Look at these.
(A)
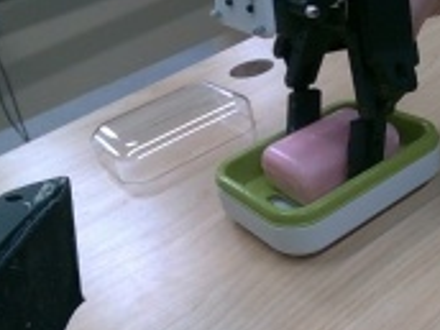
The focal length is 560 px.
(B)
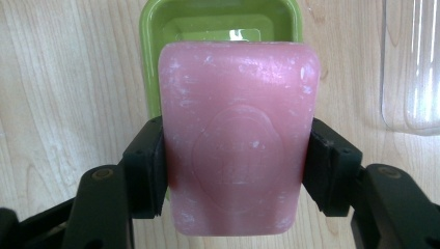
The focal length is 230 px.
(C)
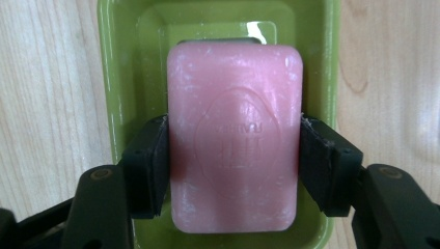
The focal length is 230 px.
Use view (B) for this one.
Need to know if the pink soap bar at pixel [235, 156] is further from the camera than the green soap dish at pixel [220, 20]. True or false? False
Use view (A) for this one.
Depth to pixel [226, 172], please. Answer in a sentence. The z-distance from the camera to pixel [226, 172] is 36.5 cm.
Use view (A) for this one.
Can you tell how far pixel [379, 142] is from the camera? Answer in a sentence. Pixel [379, 142] lies at roughly 32.6 cm from the camera.
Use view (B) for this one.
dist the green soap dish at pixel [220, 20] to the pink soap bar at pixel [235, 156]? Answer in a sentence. The actual distance between the green soap dish at pixel [220, 20] and the pink soap bar at pixel [235, 156] is close to 10.4 cm.
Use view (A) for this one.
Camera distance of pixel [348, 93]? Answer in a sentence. From where the picture was taken, pixel [348, 93] is about 49.8 cm away.
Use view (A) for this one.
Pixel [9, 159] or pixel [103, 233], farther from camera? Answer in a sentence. Of pixel [9, 159] and pixel [103, 233], the one with the larger depth is pixel [9, 159].
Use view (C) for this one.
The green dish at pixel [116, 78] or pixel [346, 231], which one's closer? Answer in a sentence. Of pixel [346, 231] and the green dish at pixel [116, 78], the camera is closer to the green dish at pixel [116, 78].
